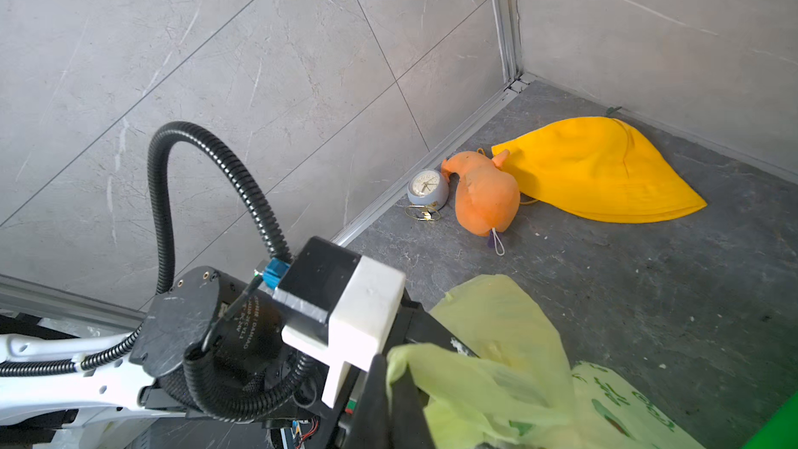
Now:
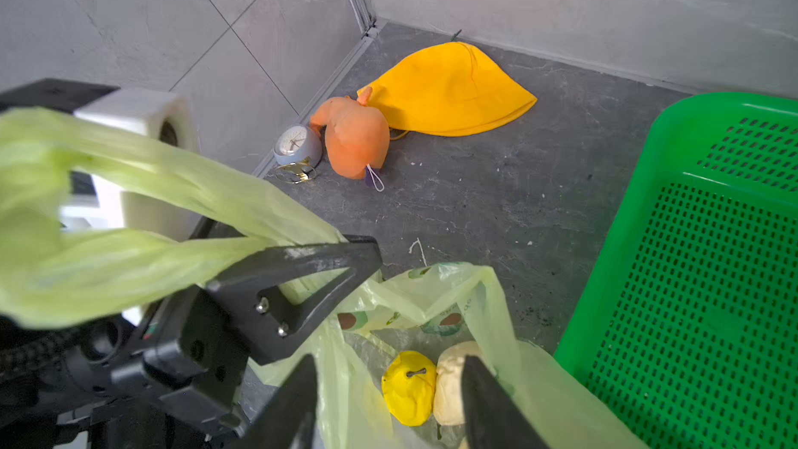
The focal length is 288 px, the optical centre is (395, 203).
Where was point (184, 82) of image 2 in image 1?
[354, 122]
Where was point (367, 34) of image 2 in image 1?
[510, 86]
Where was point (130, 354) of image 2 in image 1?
moved
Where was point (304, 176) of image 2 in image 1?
[427, 215]
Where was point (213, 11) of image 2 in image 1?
[387, 69]
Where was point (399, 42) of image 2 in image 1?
[545, 103]
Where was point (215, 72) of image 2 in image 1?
[377, 115]
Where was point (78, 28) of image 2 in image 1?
[302, 85]
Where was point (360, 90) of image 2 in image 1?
[496, 148]
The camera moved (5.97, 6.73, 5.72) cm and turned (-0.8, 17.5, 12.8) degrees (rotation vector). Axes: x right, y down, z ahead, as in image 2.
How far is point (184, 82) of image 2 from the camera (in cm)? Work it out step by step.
In image 1: (354, 122)
Lens distortion: small
With the camera's turn undone = (354, 122) rotated by (0.8, -17.5, -12.8) degrees = (237, 132)
Shift in x = 237 - 184 = 53 px
Pixels from centre = 237 - 395 = -158 px
Depth = (focal length * move right - pixels from centre * move ahead) / shift = (288 * 5.97 - (-158) * 5.72) / 53 = (1719.36 - (-903.76)) / 53 = 2623.12 / 53 = 49.5 cm
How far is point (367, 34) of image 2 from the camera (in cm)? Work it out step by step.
In image 1: (510, 86)
Lens distortion: small, but non-square pixels can throw off triangulation
Depth: about 70.0 cm
